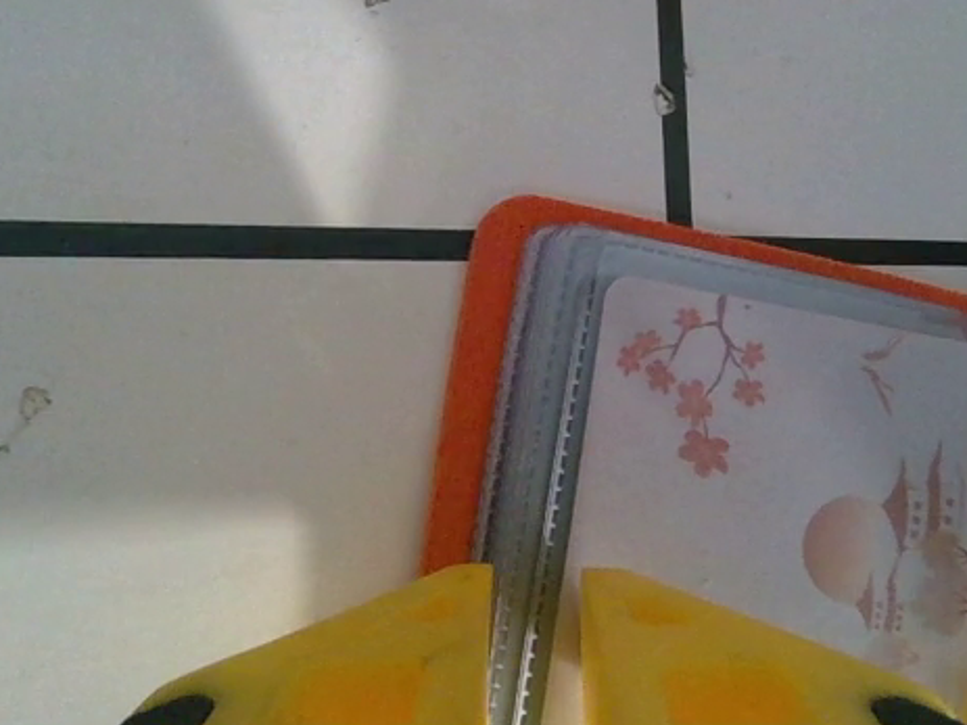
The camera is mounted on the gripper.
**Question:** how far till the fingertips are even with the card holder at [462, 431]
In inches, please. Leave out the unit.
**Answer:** 0.6

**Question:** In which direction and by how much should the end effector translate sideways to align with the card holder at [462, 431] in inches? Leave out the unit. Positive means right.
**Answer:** -0.4

